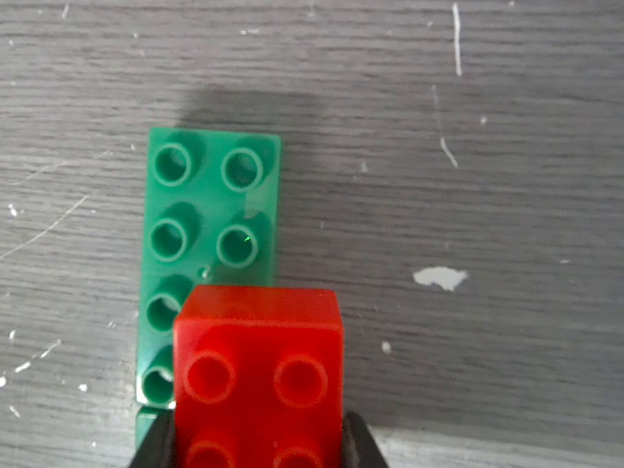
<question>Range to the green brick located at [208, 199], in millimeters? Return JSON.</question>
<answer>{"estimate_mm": 98}</answer>
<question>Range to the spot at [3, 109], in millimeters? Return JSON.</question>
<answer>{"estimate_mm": 112}</answer>
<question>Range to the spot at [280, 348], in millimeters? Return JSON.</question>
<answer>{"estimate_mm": 85}</answer>
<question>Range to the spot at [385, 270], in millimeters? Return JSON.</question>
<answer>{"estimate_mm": 118}</answer>
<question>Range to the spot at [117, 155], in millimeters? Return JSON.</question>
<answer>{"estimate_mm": 114}</answer>
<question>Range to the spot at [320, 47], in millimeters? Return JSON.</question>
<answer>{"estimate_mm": 108}</answer>
